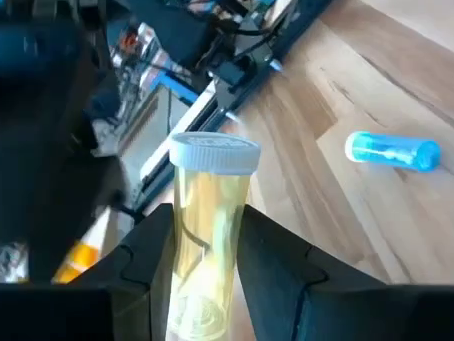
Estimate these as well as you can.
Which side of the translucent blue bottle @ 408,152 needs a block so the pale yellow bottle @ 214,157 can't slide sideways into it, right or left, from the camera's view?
Left.
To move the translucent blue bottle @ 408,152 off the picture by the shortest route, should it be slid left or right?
Right.
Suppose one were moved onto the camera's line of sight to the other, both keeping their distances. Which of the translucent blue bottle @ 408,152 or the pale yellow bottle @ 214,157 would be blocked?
The translucent blue bottle.
